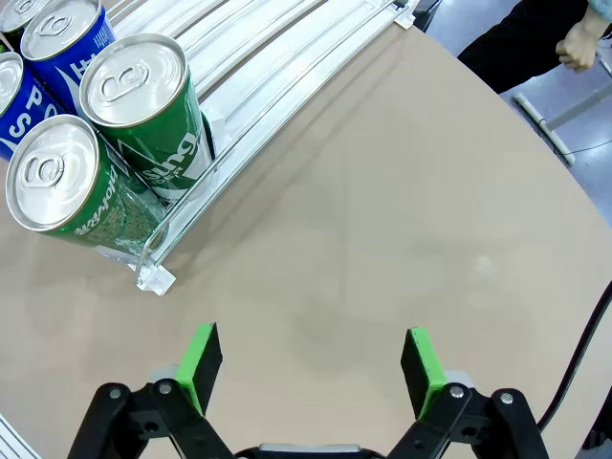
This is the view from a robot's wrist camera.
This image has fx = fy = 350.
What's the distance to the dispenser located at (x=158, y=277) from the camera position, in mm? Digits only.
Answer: 246
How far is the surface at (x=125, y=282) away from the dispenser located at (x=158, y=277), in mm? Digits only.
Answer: 31
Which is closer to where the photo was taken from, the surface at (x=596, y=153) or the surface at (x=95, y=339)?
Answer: surface at (x=95, y=339)
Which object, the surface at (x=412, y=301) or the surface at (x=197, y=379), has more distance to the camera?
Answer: surface at (x=412, y=301)
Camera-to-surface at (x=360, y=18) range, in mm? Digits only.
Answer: 312
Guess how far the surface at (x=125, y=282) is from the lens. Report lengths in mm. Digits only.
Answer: 247
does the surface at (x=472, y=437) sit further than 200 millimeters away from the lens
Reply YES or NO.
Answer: NO
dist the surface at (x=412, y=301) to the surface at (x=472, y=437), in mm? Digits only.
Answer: 196
